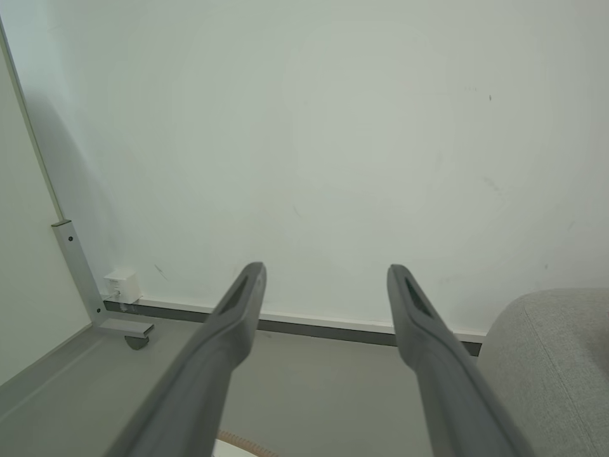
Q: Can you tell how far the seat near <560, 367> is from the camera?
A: ~28.8 cm.
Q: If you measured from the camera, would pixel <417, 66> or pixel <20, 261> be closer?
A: Pixel <417, 66>.
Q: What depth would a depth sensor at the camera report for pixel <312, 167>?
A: ~70.6 cm.
